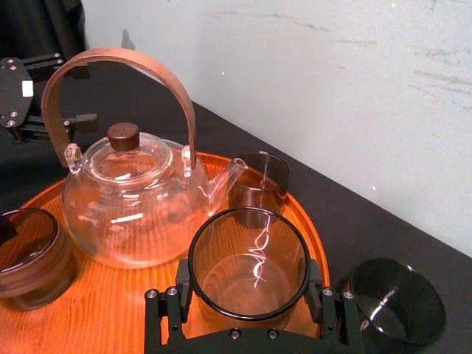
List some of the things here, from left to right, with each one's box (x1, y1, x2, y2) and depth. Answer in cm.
- orange wooden tray: [0, 153, 330, 354]; 24.8 cm
- dark glass cup: [0, 209, 77, 310]; 22.1 cm
- glass teapot: [42, 48, 247, 268]; 24.5 cm
- dark glass cup: [229, 152, 289, 226]; 34.9 cm
- dark glass cup: [348, 259, 445, 353]; 25.0 cm

